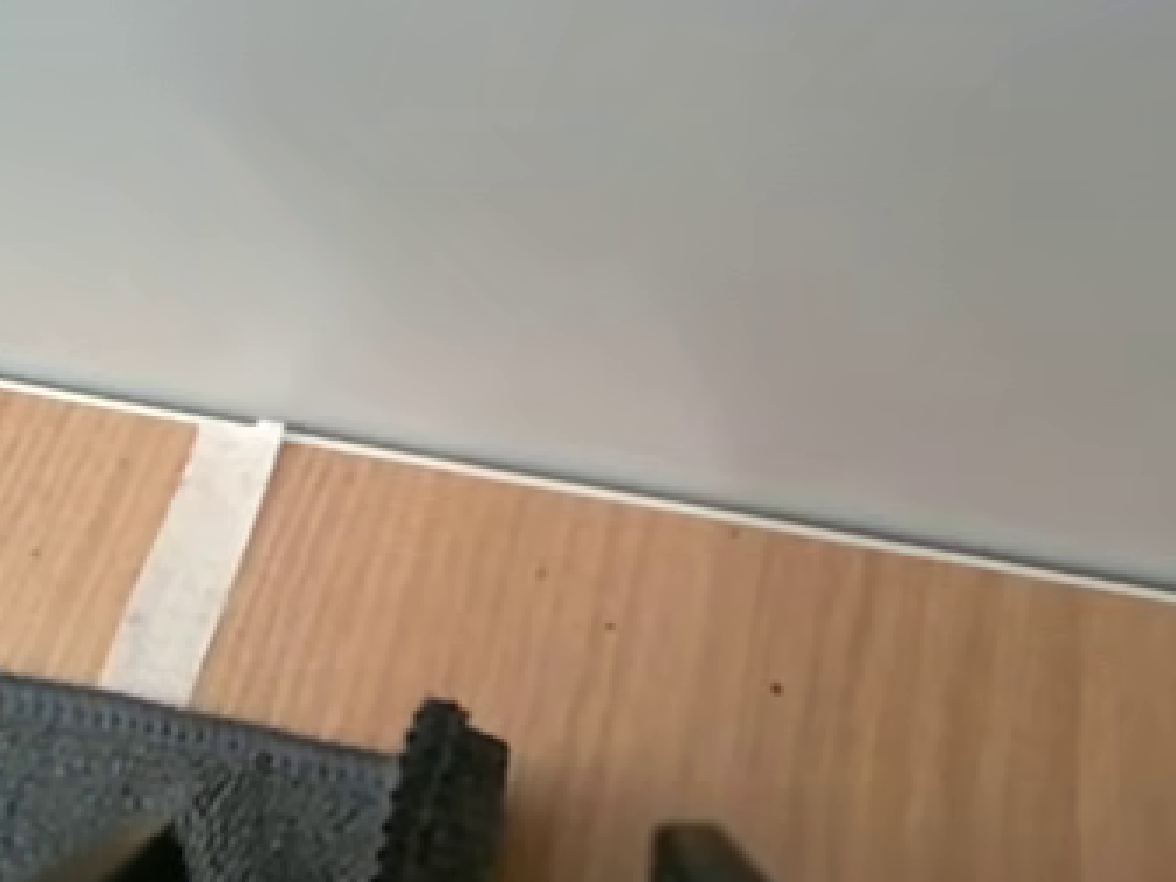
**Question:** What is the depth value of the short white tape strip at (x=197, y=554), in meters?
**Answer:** Approximately 0.167 m.

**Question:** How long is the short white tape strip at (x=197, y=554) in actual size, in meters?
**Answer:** Roughly 0.036 m at its longest.

